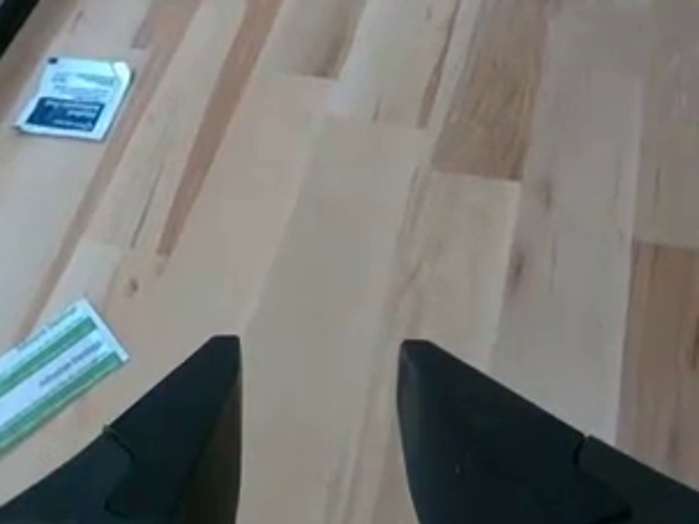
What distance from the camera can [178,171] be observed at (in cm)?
33.9

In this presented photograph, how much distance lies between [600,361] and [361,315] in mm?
88

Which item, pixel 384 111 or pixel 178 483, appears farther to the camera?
pixel 384 111

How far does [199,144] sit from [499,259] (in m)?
0.15

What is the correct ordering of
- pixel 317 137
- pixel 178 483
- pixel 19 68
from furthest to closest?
pixel 19 68
pixel 317 137
pixel 178 483

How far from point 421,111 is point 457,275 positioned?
89 millimetres

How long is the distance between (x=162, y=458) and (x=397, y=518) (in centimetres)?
20.2

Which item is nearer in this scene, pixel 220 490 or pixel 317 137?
pixel 220 490

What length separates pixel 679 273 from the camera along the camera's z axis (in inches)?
11.78

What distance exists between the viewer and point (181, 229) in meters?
0.32

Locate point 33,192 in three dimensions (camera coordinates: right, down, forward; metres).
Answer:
(-0.149, -0.033, 0.337)

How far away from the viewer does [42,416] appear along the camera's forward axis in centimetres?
27.8

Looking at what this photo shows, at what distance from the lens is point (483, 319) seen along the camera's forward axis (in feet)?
0.96

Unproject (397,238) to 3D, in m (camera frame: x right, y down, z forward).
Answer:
(0.019, -0.010, 0.314)

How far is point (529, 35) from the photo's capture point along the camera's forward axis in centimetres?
37.3

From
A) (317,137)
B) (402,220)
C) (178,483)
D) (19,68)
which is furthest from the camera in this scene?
(19,68)

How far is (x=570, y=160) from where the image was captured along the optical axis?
0.33m

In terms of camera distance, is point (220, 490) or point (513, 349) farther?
point (513, 349)

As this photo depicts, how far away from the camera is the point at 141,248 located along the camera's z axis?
0.32m

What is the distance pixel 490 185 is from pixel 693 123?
0.303 ft

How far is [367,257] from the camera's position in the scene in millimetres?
310

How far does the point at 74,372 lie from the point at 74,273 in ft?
0.16

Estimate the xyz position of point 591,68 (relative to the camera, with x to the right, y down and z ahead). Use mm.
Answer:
(111, -90, 359)
